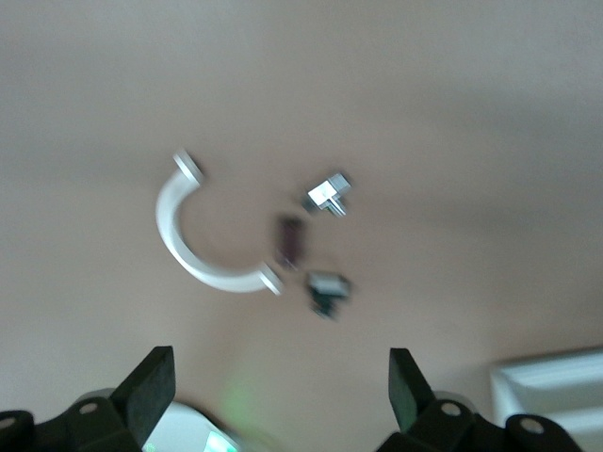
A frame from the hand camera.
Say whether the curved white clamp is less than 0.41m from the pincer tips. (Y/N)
Y
